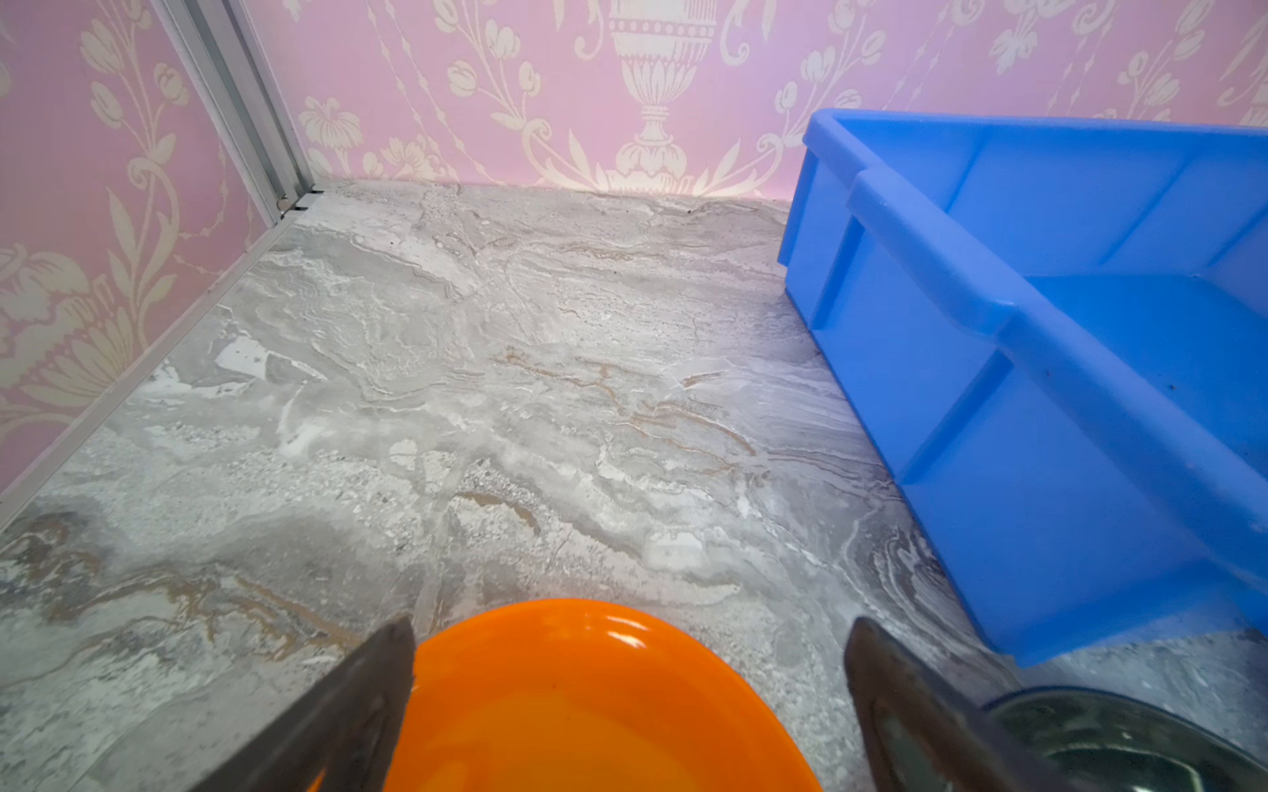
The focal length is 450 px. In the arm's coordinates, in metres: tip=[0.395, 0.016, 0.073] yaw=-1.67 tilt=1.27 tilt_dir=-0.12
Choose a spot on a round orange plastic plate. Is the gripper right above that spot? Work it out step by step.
Round orange plastic plate: at (583, 707)
Where the gripper would land: (615, 704)
Error right in the picture ≈ -0.010 m
Error up in the picture ≈ 0.000 m
Picture right, in the arm's axes = (cos(yaw), sin(yaw)) = (cos(-1.67), sin(-1.67)) = (-0.099, -0.995)
Picture up, in the arm's axes = (-sin(yaw), cos(yaw)) = (0.995, -0.099)
Move = error right × picture right + error up × picture up = -0.010 × (-0.099, -0.995) + 0.000 × (0.995, -0.099) = (0.001, 0.010) m
New position = tip + move = (0.395, 0.016) + (0.001, 0.010) = (0.396, 0.026) m
Length of the move = √(0.001² + 0.010²) = 0.010 m
Lined up (within 0.02 m)? 0.010 < 0.02, so yes
